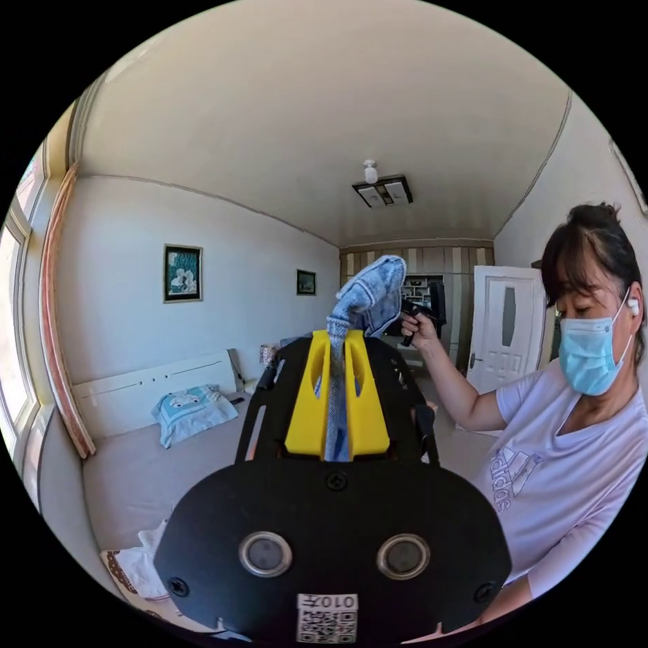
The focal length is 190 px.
pixel 244,204 range from camera ... 2.6 m
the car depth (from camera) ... car not visible
measured depth of pixel 202,363 ... 2.3 m
pillow in frame ... yes
